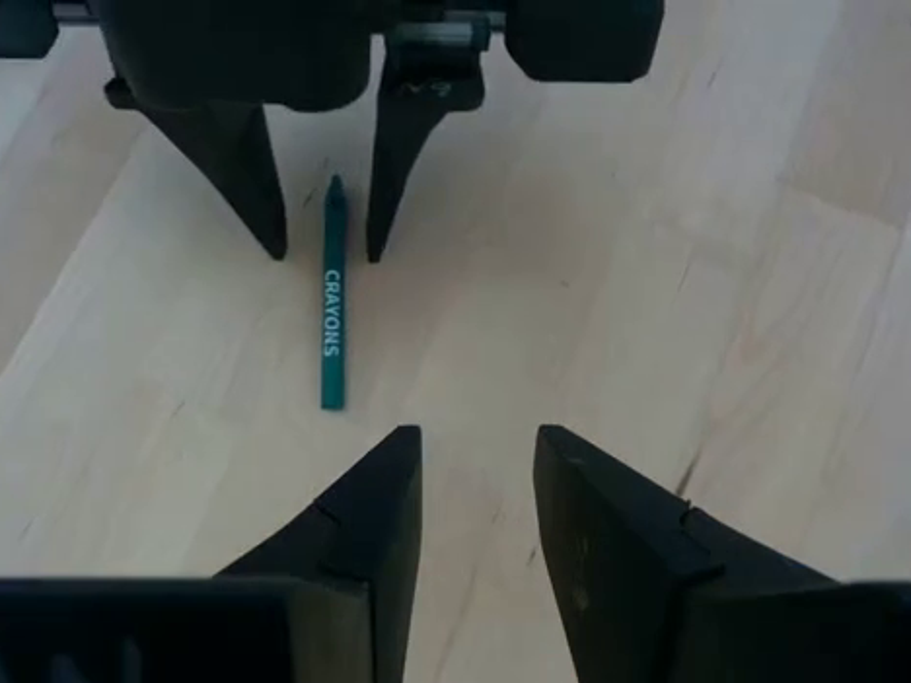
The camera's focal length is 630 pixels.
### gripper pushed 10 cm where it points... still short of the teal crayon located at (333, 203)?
Yes

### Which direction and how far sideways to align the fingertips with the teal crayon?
4.4 cm left

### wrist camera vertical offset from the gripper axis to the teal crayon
2.8 cm up

